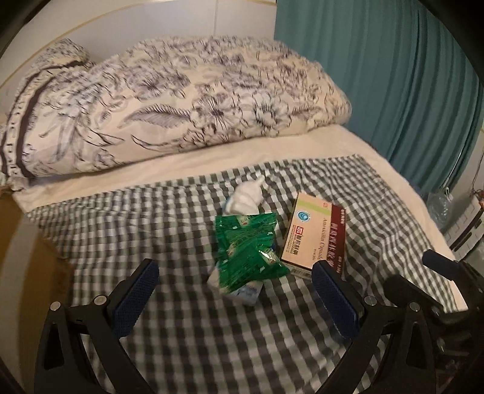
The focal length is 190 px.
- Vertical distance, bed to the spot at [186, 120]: 68mm
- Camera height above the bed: 194mm
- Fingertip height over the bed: 74mm
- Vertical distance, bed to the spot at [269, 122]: 42mm
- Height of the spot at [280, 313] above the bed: 0mm
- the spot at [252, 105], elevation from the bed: 80mm
